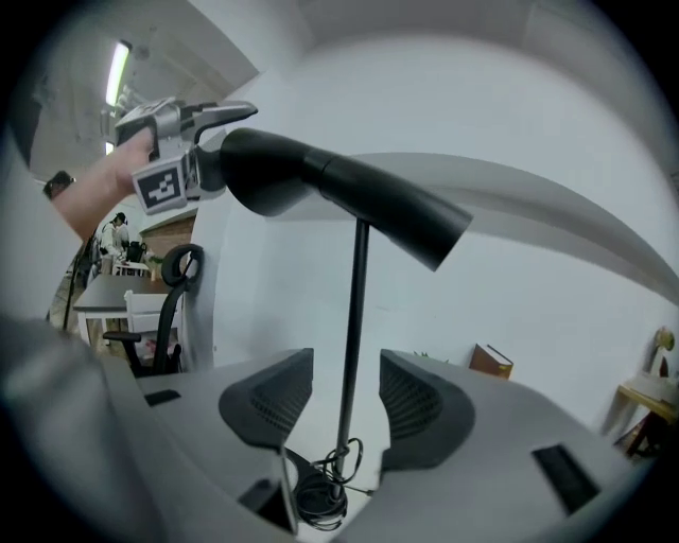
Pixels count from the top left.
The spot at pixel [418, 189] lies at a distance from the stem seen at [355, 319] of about 4.1 inches.
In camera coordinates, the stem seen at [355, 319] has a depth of 4.7 inches.
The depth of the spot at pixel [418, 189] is 3.7 inches.
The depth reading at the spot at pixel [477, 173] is 13.1 inches.
